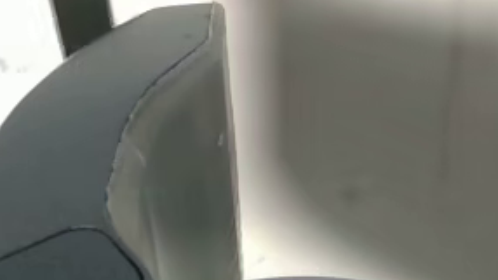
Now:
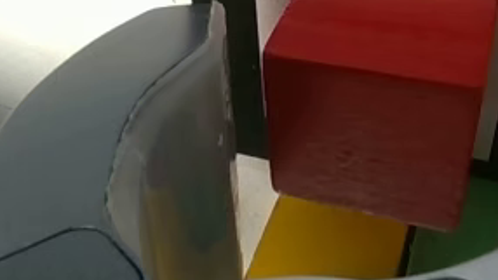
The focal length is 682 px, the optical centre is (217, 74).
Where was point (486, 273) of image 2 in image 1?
on the gripper
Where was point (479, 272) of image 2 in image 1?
on the gripper
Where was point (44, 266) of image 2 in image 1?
on the gripper
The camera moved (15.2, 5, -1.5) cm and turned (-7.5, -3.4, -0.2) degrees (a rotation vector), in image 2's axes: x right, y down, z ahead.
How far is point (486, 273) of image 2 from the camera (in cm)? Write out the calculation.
Match in image 1: it moves with the camera, so can't triangulate
Estimated depth: about 6.3 cm
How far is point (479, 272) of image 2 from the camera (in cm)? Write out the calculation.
Match in image 1: it moves with the camera, so can't triangulate
Estimated depth: about 6.3 cm
